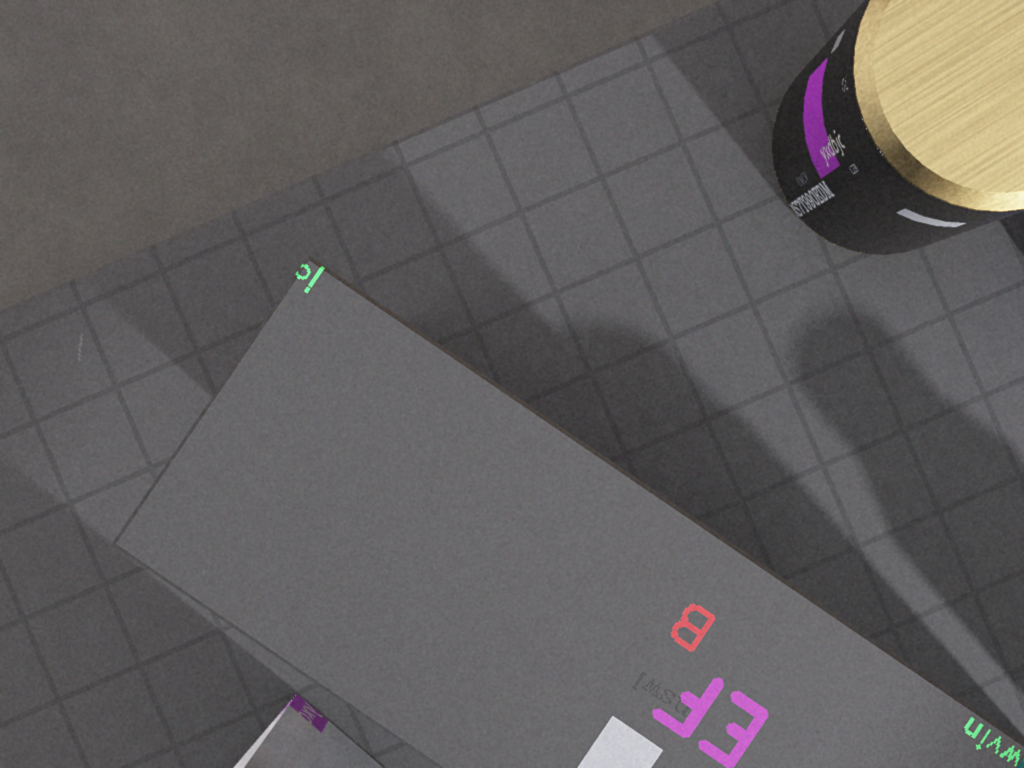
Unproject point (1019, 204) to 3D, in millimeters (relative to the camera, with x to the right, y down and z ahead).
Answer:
(130, -46, 321)

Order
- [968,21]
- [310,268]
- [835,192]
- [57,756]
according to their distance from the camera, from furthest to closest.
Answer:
[57,756]
[835,192]
[968,21]
[310,268]

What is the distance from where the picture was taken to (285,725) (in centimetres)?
39.1

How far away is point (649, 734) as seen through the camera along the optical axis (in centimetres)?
22.6

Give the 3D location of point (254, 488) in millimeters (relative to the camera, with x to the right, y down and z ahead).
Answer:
(-47, 19, 227)

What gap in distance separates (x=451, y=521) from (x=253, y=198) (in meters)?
0.942

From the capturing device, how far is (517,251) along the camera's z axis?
428mm

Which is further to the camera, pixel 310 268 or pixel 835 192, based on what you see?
pixel 835 192

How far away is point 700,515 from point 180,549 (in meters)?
0.237

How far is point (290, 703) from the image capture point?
0.411 metres

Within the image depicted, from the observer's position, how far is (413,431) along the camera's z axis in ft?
0.744

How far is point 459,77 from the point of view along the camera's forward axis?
3.685 feet

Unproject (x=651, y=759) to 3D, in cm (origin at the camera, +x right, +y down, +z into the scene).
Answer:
(2.5, 6.8, 22.6)

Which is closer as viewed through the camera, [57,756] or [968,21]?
[968,21]

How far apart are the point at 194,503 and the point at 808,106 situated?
230mm

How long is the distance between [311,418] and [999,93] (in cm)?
20.1

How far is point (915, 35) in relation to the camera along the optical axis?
12.53 inches

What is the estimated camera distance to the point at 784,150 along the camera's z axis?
40.6 cm

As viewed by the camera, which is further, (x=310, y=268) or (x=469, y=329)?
(x=469, y=329)

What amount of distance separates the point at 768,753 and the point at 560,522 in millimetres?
56

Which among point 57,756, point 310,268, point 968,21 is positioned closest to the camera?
point 310,268

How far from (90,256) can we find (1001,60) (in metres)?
0.948

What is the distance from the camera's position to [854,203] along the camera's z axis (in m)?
0.368
